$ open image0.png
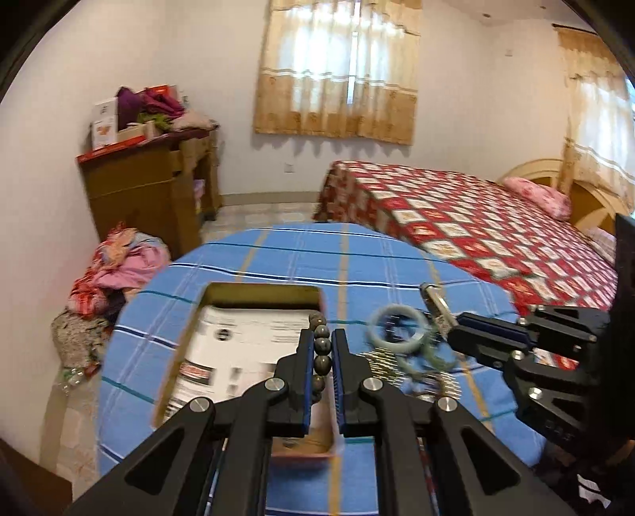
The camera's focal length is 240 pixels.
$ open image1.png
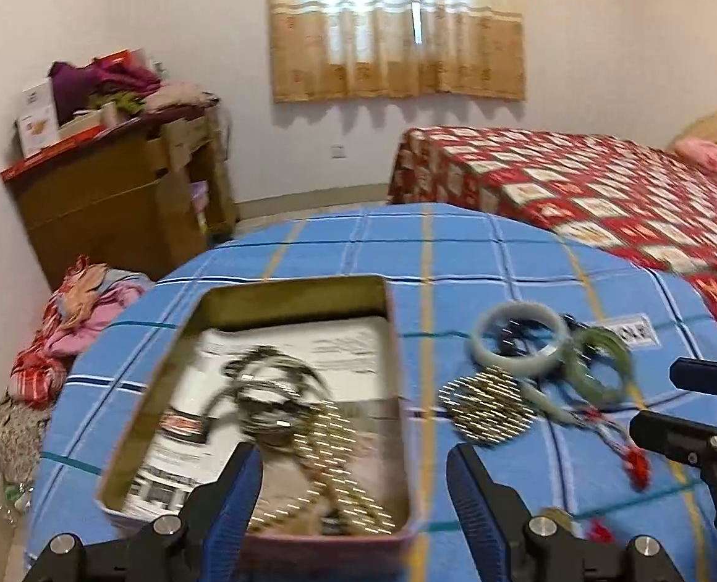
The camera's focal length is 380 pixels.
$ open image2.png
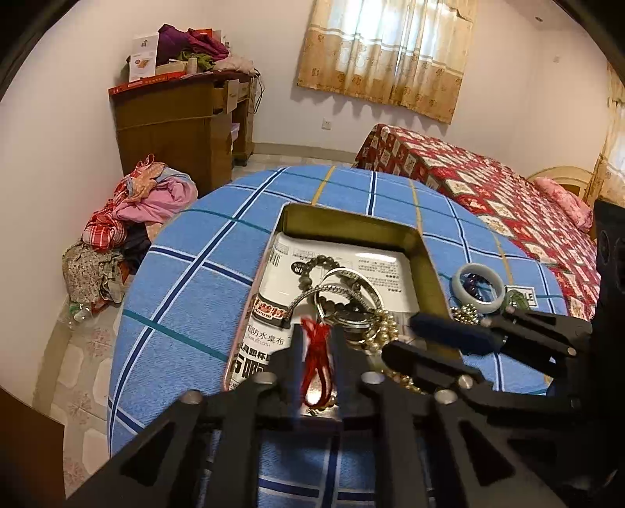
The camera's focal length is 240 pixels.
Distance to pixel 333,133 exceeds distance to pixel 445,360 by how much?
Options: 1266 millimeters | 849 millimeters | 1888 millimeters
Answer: 1888 millimeters
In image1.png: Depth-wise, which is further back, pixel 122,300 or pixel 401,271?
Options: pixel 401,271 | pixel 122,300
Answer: pixel 122,300
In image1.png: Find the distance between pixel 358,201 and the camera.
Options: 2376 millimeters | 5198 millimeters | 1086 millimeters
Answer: 2376 millimeters
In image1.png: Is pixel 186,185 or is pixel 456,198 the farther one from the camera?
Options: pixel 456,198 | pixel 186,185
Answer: pixel 186,185
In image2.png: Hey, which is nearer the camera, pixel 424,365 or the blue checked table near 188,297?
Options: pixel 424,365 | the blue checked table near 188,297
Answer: pixel 424,365
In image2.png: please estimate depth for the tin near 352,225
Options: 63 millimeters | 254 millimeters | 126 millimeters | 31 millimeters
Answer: 254 millimeters
